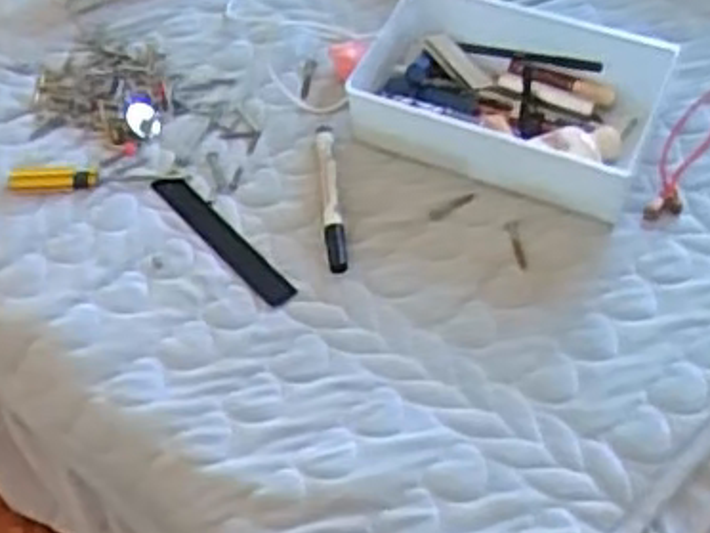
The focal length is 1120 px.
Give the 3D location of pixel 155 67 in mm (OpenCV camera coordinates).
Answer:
(-170, -169, 940)

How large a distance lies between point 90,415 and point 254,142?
259 millimetres

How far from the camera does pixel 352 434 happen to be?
73.7 centimetres

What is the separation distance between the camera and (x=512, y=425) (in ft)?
2.441

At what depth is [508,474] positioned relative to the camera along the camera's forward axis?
2.374 ft

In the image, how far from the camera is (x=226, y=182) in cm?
86.5

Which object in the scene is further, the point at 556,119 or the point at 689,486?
the point at 556,119

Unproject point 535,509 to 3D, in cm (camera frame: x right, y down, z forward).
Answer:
(10.9, 14.6, 71.0)

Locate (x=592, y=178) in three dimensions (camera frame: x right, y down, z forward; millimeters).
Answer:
(171, -64, 824)

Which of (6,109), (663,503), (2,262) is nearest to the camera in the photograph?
(663,503)

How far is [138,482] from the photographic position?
740 mm

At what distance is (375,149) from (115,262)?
216 millimetres

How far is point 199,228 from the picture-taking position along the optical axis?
0.841 metres

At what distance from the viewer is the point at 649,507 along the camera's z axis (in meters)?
0.715

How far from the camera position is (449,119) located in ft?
2.771

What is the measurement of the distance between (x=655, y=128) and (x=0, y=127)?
52.4 cm

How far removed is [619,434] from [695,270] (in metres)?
0.150

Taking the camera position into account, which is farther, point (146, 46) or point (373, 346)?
point (146, 46)

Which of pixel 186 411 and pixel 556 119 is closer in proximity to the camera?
pixel 186 411

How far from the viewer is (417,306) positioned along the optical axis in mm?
801

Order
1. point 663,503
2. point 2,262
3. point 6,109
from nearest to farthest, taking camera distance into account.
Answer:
point 663,503
point 2,262
point 6,109

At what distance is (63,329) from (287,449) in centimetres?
18.0

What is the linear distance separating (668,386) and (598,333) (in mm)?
58
